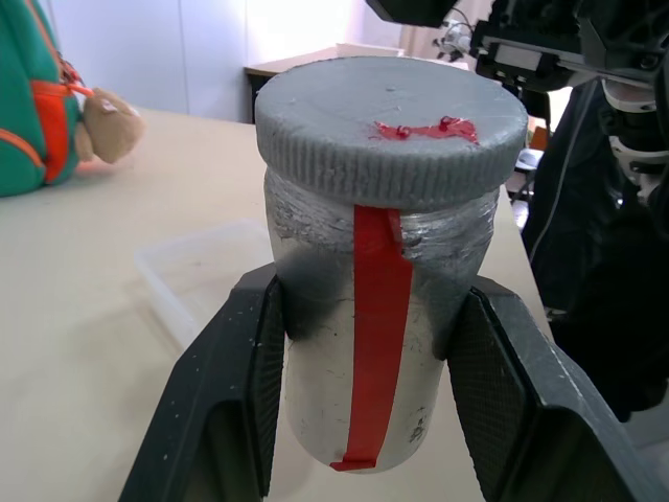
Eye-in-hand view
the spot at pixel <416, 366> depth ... 83 mm
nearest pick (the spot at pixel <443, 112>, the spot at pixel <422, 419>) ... the spot at pixel <443, 112>
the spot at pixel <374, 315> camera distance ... 72 mm
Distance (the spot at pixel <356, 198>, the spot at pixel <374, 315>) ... 22 mm
